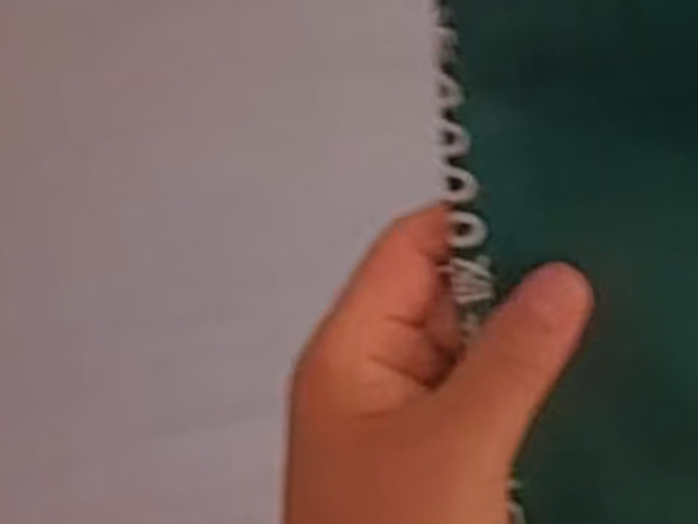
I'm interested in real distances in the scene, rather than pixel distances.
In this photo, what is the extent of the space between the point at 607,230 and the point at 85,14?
80.16 inches

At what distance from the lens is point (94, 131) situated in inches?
89.48

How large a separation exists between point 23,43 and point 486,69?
200.1 cm

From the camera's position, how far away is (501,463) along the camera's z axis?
312 mm

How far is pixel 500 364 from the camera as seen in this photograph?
0.307 metres

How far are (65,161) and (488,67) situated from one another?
2017 millimetres

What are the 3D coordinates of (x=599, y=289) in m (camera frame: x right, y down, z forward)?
(0.062, 0.007, 0.320)

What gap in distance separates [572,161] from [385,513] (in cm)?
9.4

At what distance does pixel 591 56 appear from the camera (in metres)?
0.300

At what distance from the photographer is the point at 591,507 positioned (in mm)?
327

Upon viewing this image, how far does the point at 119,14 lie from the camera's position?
88.90 inches

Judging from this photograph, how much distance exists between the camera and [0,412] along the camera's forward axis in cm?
220.2

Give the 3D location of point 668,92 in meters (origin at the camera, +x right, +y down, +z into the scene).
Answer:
(0.075, -0.039, 0.296)

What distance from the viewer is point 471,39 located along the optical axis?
0.304 metres

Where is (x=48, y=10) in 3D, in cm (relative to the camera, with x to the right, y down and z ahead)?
(-50.2, -42.5, 221.5)

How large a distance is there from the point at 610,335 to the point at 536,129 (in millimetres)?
55

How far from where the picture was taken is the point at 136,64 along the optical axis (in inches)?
90.13
